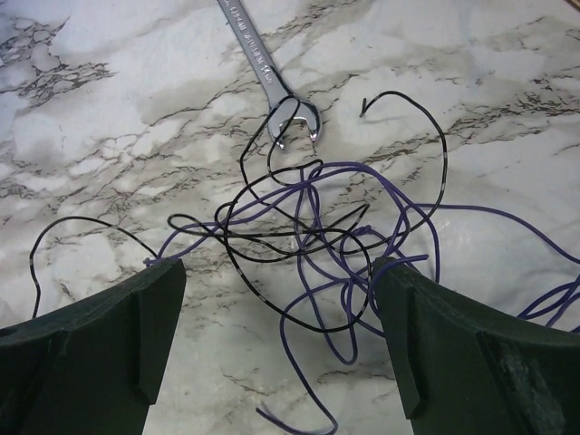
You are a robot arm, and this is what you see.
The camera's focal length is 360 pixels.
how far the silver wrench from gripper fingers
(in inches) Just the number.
4.1
